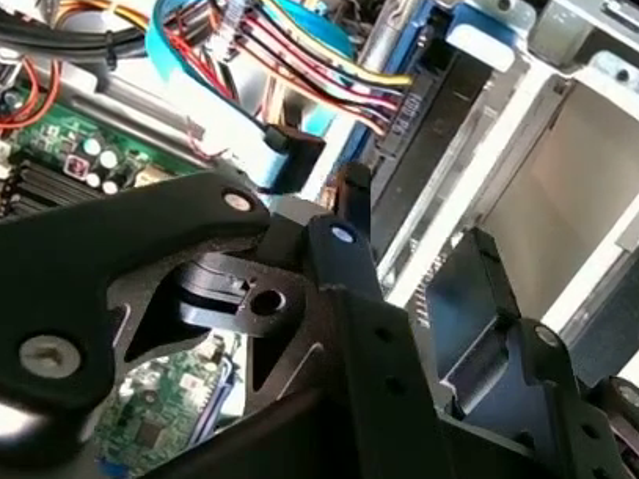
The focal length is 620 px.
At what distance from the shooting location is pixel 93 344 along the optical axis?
7.1 cm

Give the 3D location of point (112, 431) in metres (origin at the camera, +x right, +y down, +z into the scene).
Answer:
(-0.138, 0.128, 0.418)

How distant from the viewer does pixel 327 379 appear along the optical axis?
0.281ft

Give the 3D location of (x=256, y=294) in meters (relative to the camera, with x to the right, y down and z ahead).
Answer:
(-0.011, 0.010, 0.108)

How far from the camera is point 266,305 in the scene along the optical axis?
111mm

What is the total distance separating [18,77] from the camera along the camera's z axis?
31.7cm

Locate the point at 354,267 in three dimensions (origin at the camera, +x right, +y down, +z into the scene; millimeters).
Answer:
(6, 5, 108)

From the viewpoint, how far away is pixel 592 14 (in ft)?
0.47

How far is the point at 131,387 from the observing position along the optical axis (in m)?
0.40

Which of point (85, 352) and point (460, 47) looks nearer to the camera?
point (85, 352)

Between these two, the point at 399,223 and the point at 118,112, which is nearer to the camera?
the point at 399,223

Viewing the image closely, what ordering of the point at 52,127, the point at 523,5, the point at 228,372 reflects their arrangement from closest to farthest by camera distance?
the point at 523,5 < the point at 52,127 < the point at 228,372

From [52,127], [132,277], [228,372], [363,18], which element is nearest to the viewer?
[132,277]

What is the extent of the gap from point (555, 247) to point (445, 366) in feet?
0.46

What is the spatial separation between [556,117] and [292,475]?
28.3 centimetres

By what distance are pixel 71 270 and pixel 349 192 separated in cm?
7.1

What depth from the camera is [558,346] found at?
0.388 feet

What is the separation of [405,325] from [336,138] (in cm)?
10.0

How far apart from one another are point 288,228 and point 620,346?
11.5 centimetres

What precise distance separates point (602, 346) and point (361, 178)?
3.59 inches

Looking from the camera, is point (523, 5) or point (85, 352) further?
point (523, 5)

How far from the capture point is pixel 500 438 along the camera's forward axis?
91mm

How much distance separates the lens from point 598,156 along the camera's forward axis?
0.789 ft
